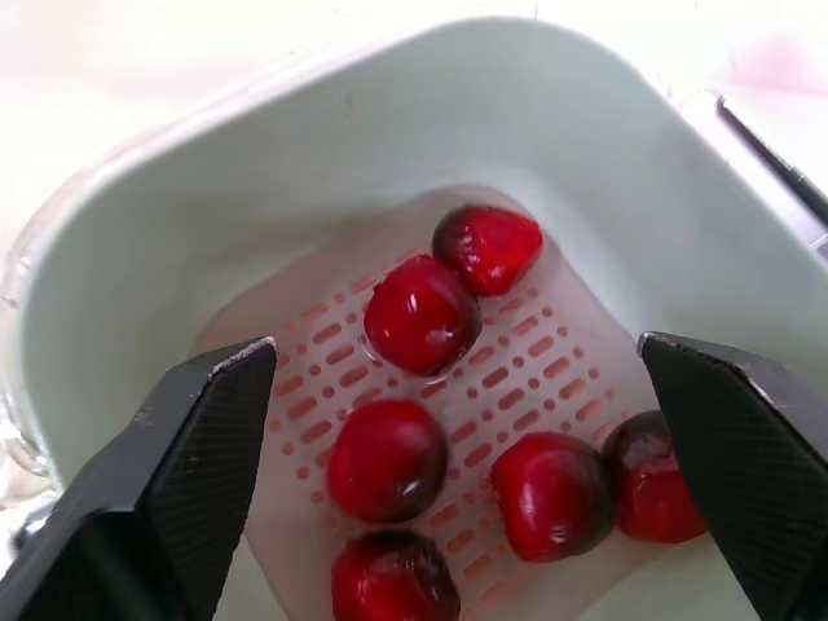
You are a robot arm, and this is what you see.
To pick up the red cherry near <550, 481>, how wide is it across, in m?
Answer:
0.028m
